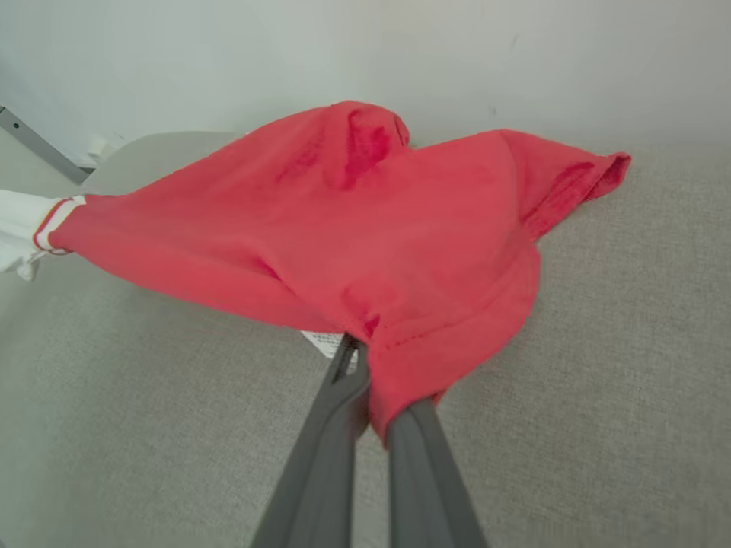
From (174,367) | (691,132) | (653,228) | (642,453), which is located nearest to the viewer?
(642,453)

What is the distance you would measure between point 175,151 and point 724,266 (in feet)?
1.82

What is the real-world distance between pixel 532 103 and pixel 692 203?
285 mm

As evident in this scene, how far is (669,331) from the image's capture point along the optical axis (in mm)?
202

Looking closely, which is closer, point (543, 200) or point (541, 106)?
point (543, 200)

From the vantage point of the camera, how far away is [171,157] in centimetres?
47.7

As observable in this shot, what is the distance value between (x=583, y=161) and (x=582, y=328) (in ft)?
0.39

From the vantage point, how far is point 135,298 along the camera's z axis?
343 millimetres

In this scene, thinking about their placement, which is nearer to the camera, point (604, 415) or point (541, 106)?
point (604, 415)

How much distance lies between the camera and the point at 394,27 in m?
0.46

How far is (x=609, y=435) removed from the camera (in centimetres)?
18.6

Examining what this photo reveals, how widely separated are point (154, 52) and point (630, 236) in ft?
2.67

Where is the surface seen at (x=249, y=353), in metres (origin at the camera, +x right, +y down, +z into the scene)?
(-0.083, 0.057, 0.274)

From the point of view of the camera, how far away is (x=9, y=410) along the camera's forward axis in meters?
0.34

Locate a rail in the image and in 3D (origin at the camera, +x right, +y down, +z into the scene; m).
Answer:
[36, 140], at (-0.899, -0.366, 1.028)

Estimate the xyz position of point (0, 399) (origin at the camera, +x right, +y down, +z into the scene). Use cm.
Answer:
(-34.8, 12.0, 35.7)

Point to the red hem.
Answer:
(418,351)

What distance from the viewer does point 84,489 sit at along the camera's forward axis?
0.911 feet

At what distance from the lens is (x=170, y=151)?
491 mm
